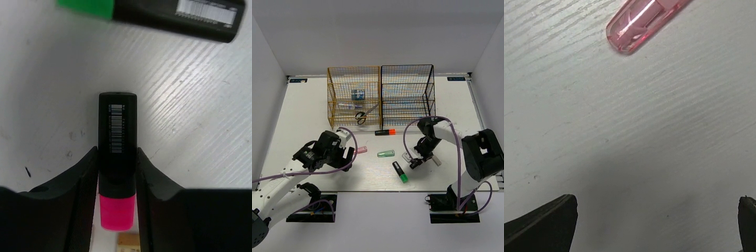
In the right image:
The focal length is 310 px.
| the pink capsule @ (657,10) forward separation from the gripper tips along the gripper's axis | 0.11 m |
